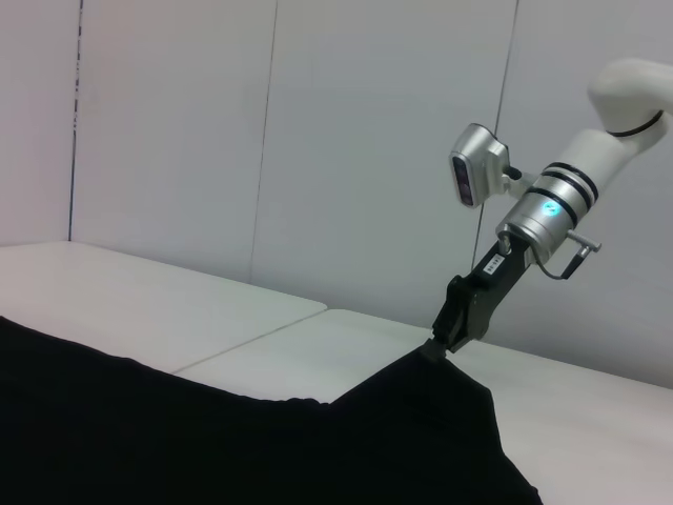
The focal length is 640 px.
Prompt: how far apart pixel x=362, y=83 and pixel x=64, y=49
Use cm.
Response: 50.2

Prompt: how far apart pixel x=137, y=99 and pixel x=607, y=139
Use cm.
Response: 75.0

Prompt: how far apart pixel x=445, y=116 and pixel x=407, y=57
Use cm.
Response: 9.9

